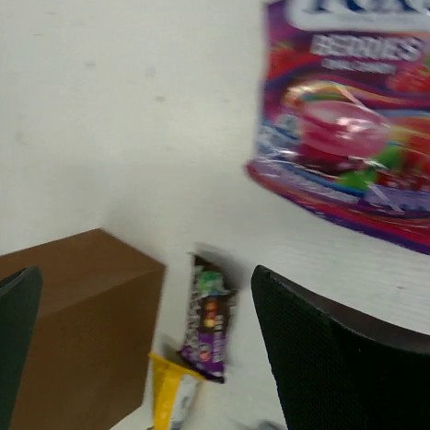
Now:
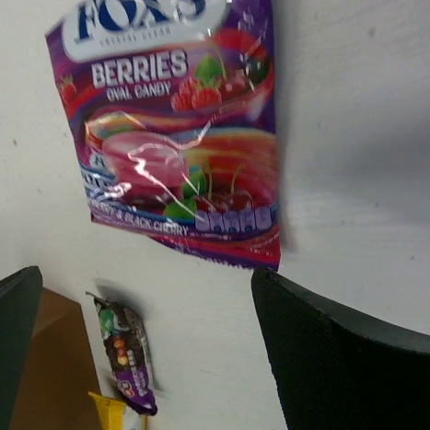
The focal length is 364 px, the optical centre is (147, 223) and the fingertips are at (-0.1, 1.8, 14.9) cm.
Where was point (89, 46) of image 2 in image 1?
[321, 18]
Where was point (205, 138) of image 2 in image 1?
[414, 119]
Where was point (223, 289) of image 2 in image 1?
[356, 267]
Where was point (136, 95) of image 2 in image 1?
[356, 69]
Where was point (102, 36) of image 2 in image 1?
[340, 12]
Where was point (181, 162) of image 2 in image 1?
[383, 136]
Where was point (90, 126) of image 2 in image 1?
[292, 89]
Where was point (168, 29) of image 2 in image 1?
[413, 19]
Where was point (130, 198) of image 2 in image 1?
[306, 161]
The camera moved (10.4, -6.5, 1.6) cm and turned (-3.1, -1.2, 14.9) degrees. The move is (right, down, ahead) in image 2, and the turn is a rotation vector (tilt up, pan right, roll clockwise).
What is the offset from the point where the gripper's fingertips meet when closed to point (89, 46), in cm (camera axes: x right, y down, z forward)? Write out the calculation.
Match in image 1: (321, 18)
Lens distortion: small
With the camera's turn undone = (321, 18) rotated by (3.1, 1.2, -14.9) degrees = (273, -52)
Shift in x = 273 - 89 = 184 px
Pixels from centre = 273 - 147 = 126 px
Depth = (focal length × move right - pixels from centre × move ahead) / shift = (364 × 10.4 - 126 × 1.6) / 184 = (3785.6 - 201.6) / 184 = 3584 / 184 = 19.5 cm
Right of the camera = (x - centre x) × depth / focal length = (89 - 147) × 19.5 / 364 = -3.1 cm
Down from the camera = (y - centre y) × depth / focal length = (46 - 223) × 19.5 / 364 = -9.5 cm
Offset = (right, down, depth) - fingertips = (-3.1, -9.5, 19.5) - (-0.1, 1.8, 14.9) = (-3.0, -11.3, 4.6) cm
Would the fingertips close on that exact spot? no
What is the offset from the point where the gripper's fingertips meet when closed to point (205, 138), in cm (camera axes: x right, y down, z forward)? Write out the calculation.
Match in image 1: (414, 119)
Lens distortion: small
With the camera's turn undone = (414, 119) rotated by (3.1, 1.2, -14.9) degrees = (392, 27)
Shift in x = 392 - 205 = 187 px
Pixels from centre = 392 - 147 = 245 px
Depth = (focal length × move right - pixels from centre × move ahead) / shift = (364 × 10.4 - 245 × 1.6) / 187 = (3785.6 - 392) / 187 = 3393.6 / 187 = 18.1 cm
Right of the camera = (x - centre x) × depth / focal length = (205 - 147) × 18.1 / 364 = 2.9 cm
Down from the camera = (y - centre y) × depth / focal length = (138 - 223) × 18.1 / 364 = -4.2 cm
Offset = (right, down, depth) - fingertips = (2.9, -4.2, 18.1) - (-0.1, 1.8, 14.9) = (3.0, -6.0, 3.2) cm
Would the fingertips close on that exact spot? no
